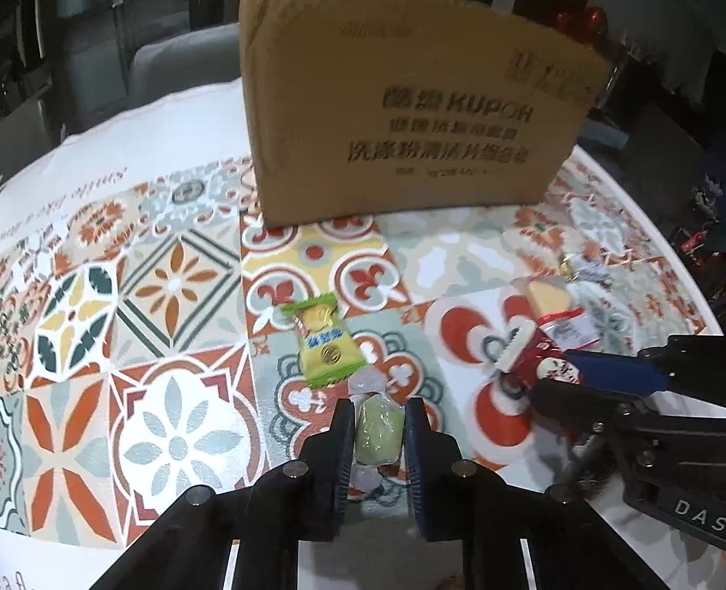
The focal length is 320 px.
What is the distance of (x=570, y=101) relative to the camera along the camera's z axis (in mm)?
159

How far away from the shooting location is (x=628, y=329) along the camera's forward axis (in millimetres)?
186

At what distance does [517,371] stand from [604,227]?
23.4 centimetres

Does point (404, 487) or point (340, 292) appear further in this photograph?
point (340, 292)

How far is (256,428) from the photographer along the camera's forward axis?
0.134 m

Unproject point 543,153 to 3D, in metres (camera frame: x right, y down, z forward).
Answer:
(0.132, -0.110, 0.200)

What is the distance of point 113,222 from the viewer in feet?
0.694

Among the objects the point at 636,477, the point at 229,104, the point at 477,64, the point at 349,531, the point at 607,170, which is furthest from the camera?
the point at 607,170

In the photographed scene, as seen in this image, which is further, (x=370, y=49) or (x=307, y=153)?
(x=307, y=153)

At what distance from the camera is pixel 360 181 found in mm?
191

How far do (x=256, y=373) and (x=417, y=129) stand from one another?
0.158 m

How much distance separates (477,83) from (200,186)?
8.63 inches

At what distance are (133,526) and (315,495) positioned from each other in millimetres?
119

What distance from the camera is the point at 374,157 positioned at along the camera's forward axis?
17.8 centimetres

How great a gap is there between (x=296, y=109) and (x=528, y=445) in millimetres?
204

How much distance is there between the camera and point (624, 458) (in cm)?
6.7

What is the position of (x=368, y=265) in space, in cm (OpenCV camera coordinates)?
(0.3, -1.8, 19.5)

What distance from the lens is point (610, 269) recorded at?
0.222m

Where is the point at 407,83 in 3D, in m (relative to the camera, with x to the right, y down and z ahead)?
(0.021, -0.110, 0.140)

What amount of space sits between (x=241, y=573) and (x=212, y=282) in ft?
0.542

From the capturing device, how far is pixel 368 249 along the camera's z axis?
0.203 metres

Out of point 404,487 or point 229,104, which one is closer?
point 404,487

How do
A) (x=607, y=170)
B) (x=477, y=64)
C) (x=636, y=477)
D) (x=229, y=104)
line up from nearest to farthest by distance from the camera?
(x=636, y=477), (x=477, y=64), (x=229, y=104), (x=607, y=170)
